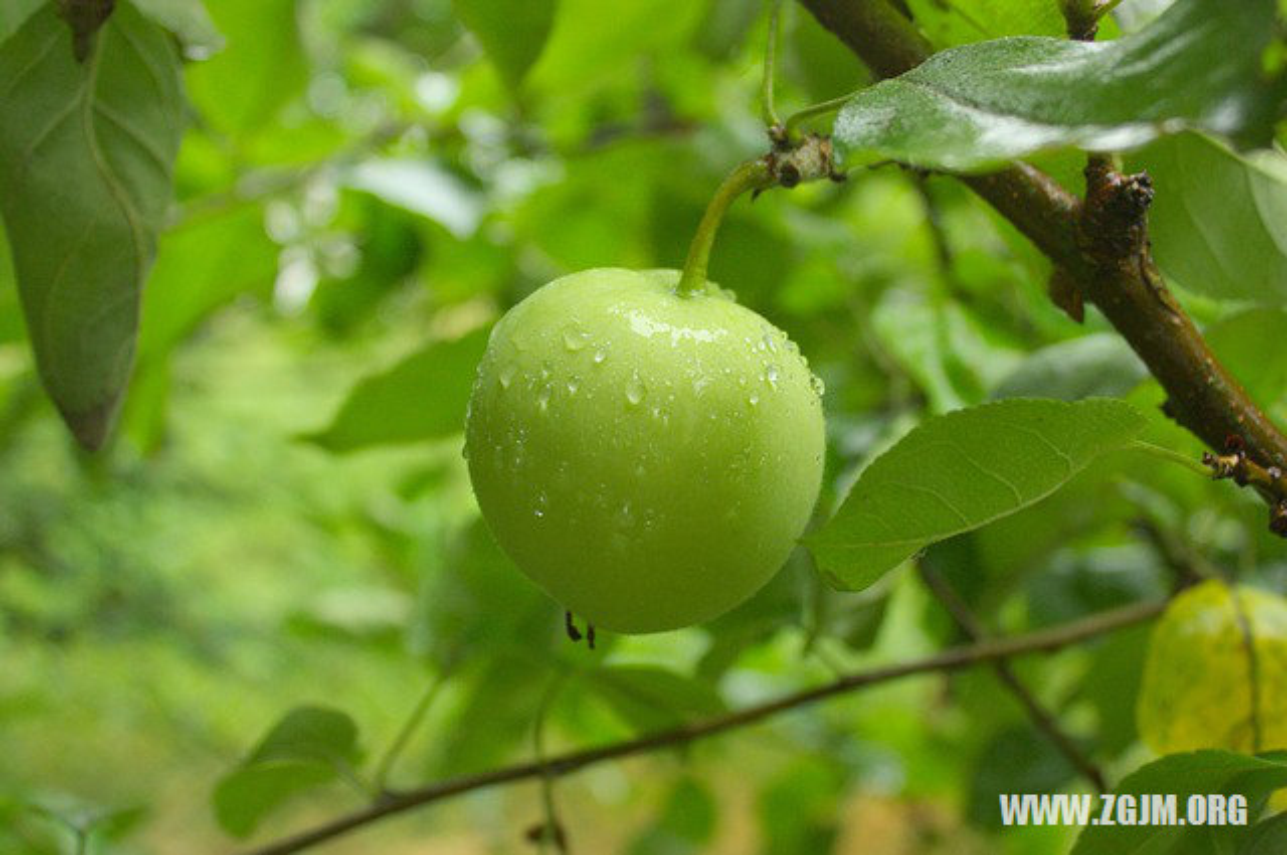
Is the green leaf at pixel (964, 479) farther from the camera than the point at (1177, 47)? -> Yes
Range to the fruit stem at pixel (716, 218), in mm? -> 305 millimeters, roughly.
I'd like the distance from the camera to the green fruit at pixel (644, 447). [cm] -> About 29.0 centimeters.
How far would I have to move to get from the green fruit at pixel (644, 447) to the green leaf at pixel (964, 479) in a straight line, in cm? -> About 4.9 centimeters apart.
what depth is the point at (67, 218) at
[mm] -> It's about 330 millimeters away.
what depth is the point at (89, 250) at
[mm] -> Maybe 331 millimeters.
